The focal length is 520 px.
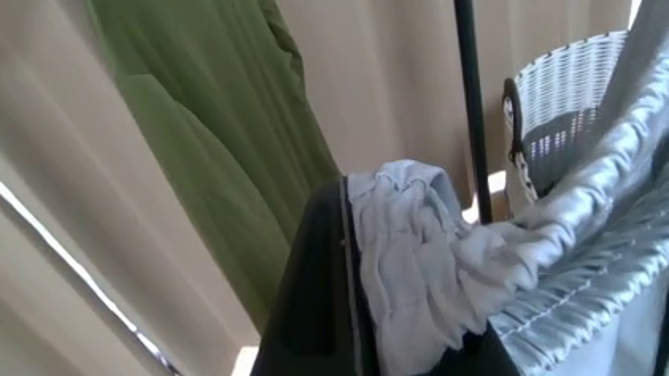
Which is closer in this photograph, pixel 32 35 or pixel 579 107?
pixel 32 35

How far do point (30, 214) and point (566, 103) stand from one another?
0.87 metres

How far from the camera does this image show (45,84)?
62.6cm

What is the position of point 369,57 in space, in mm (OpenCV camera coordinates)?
(57, -212, 863)

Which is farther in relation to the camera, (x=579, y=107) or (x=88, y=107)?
(x=579, y=107)

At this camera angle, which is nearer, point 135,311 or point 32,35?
point 32,35

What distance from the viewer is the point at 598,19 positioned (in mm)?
1221

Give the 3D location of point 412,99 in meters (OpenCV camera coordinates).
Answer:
(0.143, -0.162, 0.967)

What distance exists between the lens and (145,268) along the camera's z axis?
838 mm

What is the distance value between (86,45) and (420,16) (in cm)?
52.5

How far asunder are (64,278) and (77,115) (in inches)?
9.98

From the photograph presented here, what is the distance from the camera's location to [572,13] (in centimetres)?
115.1

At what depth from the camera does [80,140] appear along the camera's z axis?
68.0 cm

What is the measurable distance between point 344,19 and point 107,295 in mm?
571

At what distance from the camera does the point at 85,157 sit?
696 millimetres

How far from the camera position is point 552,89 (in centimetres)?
88.5

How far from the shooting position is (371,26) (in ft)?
2.75

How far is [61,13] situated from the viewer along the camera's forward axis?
1.988 feet

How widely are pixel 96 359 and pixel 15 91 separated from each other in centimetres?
47.2

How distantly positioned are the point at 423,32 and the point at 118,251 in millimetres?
621

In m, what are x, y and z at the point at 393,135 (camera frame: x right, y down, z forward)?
(0.110, -0.097, 0.978)
